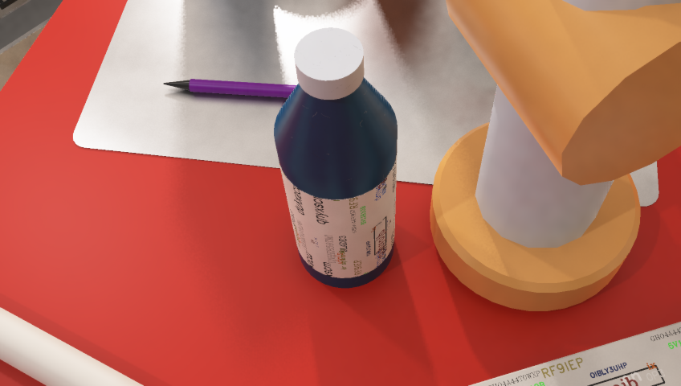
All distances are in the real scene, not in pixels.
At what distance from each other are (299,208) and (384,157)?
6.0cm

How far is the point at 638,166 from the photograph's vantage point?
1.108 feet

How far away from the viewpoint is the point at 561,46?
0.937 feet

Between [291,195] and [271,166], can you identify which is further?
[271,166]

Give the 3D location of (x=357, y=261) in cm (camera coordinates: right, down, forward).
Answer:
(1.0, 3.9, 43.2)

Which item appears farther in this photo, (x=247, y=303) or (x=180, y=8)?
(x=180, y=8)

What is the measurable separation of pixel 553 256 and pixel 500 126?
0.098 m

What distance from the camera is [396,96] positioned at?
535 mm

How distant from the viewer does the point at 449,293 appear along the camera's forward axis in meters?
0.456

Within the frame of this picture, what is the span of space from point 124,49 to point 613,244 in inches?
14.76

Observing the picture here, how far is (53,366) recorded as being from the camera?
16.46 inches

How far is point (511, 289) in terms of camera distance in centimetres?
42.4

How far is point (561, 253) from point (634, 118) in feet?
0.479

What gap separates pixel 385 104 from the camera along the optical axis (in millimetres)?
362

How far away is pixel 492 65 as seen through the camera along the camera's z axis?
12.95 inches

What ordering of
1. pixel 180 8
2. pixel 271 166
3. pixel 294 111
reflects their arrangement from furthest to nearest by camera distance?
pixel 180 8 > pixel 271 166 > pixel 294 111

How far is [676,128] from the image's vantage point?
0.321 meters

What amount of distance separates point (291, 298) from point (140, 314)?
0.092 m

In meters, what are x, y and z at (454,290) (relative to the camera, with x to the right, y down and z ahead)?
(0.069, 0.059, 0.457)

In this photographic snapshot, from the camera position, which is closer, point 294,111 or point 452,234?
point 294,111

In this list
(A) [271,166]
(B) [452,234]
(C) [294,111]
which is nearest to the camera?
(C) [294,111]

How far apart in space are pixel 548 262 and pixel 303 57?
0.635 feet

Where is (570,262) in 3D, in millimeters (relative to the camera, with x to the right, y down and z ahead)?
(129, 39, 424)
